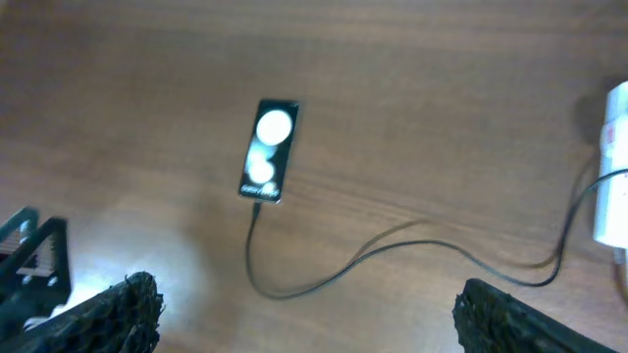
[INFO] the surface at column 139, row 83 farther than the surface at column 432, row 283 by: 191 mm.
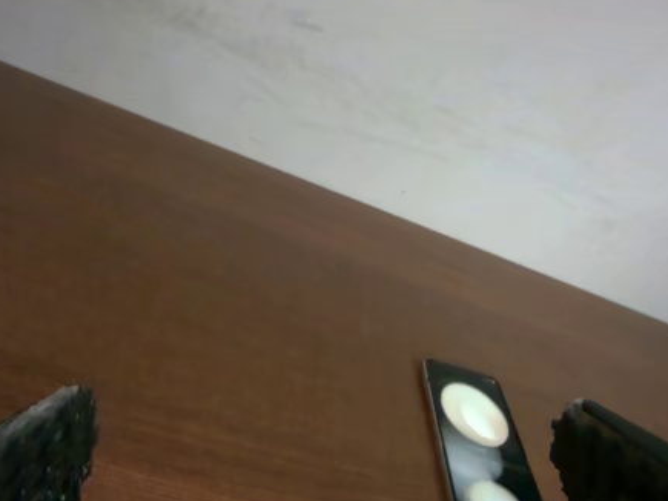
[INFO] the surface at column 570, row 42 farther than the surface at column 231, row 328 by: 178 mm.
